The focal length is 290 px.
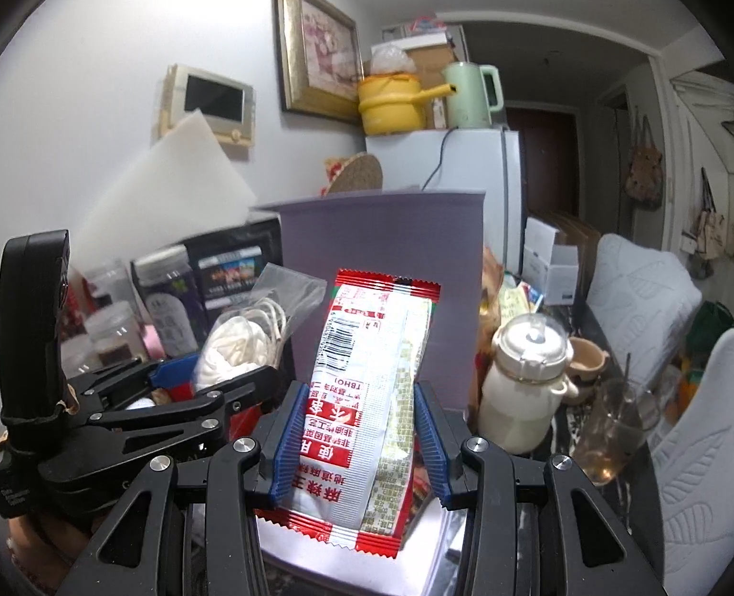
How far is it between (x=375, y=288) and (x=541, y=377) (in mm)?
207

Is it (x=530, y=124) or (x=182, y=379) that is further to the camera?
(x=530, y=124)

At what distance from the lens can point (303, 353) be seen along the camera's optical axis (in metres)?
0.361

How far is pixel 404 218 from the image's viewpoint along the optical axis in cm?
27.3

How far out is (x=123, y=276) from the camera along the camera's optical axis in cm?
26.3

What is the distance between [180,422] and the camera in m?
0.102

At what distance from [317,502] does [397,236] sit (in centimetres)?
24.0

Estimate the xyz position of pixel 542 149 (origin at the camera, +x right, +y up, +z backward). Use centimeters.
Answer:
(213.3, 181.8, -277.1)

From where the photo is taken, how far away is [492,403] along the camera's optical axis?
0.932ft

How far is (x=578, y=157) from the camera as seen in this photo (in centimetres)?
252.1

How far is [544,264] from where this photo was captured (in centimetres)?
63.7

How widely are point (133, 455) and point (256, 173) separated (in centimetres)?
65.0

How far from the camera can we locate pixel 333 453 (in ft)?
0.336

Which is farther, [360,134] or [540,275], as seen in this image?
[360,134]

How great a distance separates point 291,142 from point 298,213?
0.512m

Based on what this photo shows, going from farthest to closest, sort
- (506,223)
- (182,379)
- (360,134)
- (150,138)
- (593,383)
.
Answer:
(360,134) → (506,223) → (150,138) → (593,383) → (182,379)

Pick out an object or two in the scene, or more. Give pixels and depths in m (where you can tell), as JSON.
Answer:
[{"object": "white lidded jar", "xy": [529, 390], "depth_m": 0.250}, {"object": "glass", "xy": [615, 428]}, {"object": "red-and-white snack packet", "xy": [367, 381], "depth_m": 0.120}, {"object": "clay cup", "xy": [587, 362], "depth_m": 0.343}, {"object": "purple box", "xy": [386, 252], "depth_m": 0.290}]

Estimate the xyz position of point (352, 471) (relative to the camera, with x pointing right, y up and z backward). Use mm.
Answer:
(-5, -66, -98)
